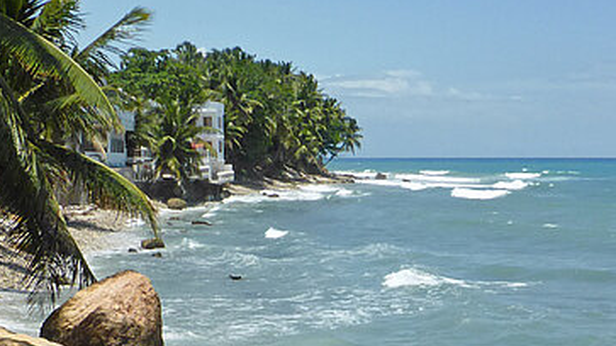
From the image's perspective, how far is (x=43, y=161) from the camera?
1101cm

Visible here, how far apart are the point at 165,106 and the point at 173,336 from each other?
173 feet

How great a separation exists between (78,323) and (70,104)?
10.6 m

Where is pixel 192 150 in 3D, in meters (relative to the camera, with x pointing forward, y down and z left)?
(66.57, -1.65, 8.41)

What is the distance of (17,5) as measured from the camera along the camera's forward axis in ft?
44.6

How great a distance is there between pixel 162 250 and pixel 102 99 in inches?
1043

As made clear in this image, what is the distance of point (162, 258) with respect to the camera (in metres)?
34.0

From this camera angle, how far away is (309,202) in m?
75.9

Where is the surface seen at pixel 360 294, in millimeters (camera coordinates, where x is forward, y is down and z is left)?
(26680, 3508, -1489)

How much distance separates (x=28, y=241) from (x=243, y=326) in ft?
34.4

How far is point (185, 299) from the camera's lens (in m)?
24.6

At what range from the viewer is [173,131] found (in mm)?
63902

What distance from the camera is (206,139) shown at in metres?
75.8

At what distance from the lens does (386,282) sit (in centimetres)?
2933

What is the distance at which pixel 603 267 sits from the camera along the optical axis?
34789 mm

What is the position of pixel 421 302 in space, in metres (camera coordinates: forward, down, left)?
(25.12, 3.52, -3.03)
